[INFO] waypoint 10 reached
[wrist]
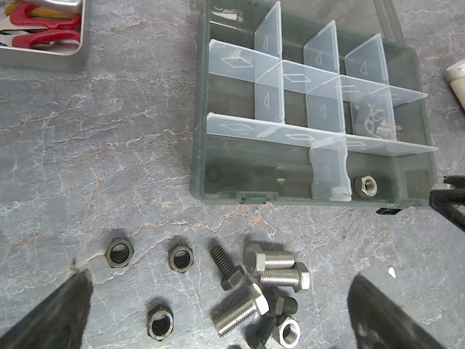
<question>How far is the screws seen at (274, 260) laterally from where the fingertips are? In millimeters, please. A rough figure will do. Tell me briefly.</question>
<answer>Roughly 57 mm to the right.</answer>
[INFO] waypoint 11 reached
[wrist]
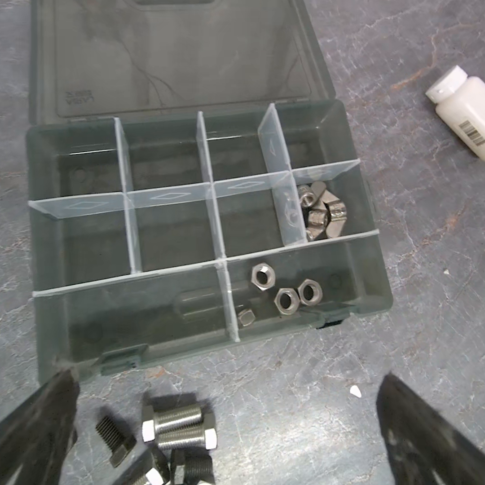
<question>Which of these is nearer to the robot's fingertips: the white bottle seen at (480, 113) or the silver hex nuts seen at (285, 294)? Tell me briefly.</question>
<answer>closer: the silver hex nuts</answer>
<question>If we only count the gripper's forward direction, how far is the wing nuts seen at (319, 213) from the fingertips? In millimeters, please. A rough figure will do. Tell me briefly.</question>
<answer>Roughly 212 mm.</answer>
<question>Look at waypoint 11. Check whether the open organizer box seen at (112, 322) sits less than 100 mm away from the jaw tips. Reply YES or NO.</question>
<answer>NO</answer>
